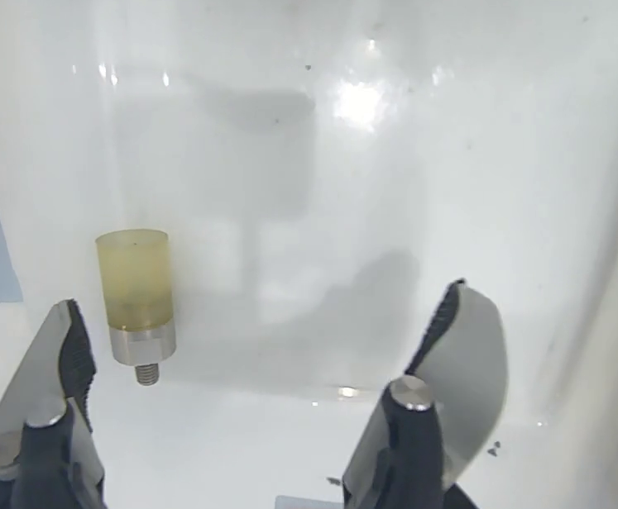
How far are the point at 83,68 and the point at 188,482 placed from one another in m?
0.182

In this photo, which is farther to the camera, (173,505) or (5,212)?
(173,505)

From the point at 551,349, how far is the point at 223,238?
128mm

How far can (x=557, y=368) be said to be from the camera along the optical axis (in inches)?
6.19

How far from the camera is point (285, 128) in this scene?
131 mm

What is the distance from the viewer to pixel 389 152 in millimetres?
134

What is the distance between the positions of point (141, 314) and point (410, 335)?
0.100m

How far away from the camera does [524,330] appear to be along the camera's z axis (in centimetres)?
15.3

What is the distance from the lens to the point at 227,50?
0.407 feet

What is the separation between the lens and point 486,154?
0.134 m

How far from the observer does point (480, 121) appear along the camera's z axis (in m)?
0.131

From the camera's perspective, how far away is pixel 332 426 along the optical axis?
0.167 m

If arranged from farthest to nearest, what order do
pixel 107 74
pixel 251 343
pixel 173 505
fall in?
pixel 173 505, pixel 251 343, pixel 107 74

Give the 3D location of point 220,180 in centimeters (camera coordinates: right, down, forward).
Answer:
(-3.2, -2.5, 13.6)

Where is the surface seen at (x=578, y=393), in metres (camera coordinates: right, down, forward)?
(0.103, 0.053, 0.160)

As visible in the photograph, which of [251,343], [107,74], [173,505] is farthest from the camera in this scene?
[173,505]

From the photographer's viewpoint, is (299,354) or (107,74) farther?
(299,354)

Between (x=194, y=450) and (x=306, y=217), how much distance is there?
12.0 cm

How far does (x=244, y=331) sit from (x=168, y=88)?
0.091 m

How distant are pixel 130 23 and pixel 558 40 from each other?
4.96 inches

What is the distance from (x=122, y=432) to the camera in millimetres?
168

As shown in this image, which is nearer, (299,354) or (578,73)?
(578,73)

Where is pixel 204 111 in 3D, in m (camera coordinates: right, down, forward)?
(-0.035, -0.046, 0.129)
